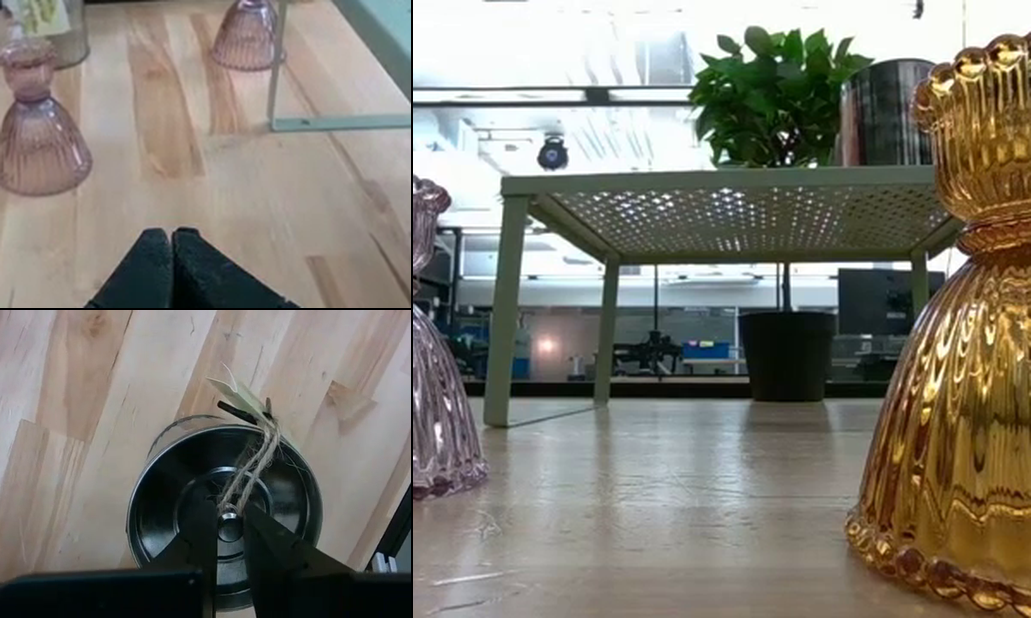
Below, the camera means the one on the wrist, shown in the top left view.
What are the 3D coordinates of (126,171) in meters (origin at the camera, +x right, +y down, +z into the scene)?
(-0.056, 0.012, 0.391)

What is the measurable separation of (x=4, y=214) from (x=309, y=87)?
27.2 centimetres

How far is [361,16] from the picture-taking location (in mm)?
241

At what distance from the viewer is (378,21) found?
0.746ft

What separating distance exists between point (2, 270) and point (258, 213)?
158mm

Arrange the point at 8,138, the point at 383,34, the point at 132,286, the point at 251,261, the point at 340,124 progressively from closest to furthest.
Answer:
the point at 132,286
the point at 383,34
the point at 251,261
the point at 8,138
the point at 340,124

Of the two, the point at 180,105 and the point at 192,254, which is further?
the point at 180,105

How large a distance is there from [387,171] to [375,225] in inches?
2.28

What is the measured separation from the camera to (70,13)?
1.678 feet

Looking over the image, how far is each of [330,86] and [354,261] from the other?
0.661 ft

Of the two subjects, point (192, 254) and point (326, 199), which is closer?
point (192, 254)

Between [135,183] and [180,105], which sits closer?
[135,183]

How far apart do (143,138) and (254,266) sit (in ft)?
0.476

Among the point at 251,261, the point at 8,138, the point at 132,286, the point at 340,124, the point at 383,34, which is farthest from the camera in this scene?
the point at 340,124

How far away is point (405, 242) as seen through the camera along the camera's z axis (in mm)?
345

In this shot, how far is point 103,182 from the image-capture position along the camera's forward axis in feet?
1.250

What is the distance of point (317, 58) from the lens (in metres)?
0.537

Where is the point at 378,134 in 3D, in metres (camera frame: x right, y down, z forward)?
(0.124, -0.014, 0.437)

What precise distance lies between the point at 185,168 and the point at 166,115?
0.070m

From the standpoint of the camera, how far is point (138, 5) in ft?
2.072

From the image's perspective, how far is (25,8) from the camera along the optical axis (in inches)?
19.55

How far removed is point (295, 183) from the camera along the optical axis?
0.387 m

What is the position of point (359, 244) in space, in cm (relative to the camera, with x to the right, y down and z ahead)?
(8.7, 5.2, 34.2)
